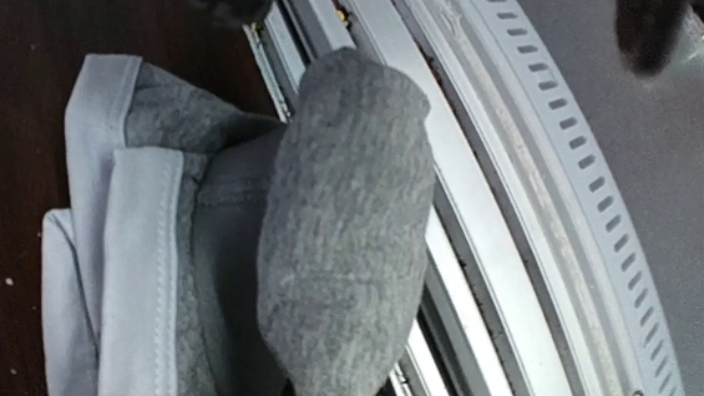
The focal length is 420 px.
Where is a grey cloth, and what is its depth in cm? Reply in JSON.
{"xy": [342, 253], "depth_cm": 8.2}
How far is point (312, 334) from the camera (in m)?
0.075
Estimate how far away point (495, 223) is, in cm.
15.8
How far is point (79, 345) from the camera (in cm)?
8.9
